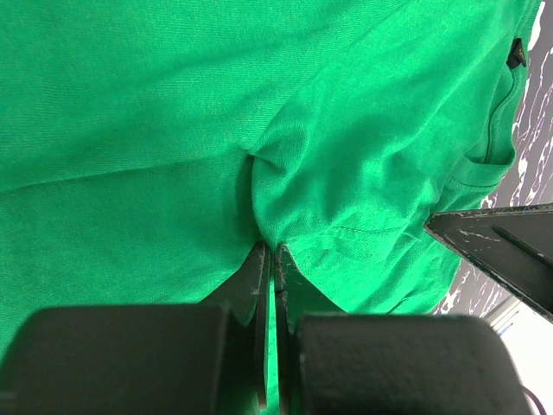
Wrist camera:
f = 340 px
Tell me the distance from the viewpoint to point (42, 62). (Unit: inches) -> 3.3 inches
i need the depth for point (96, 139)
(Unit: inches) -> 3.8 inches
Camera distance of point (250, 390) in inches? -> 2.5 inches
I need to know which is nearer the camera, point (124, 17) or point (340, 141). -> Point (124, 17)
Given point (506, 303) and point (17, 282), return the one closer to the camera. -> Point (17, 282)
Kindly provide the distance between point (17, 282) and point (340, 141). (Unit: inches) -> 5.2 inches
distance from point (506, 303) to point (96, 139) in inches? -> 24.3 inches
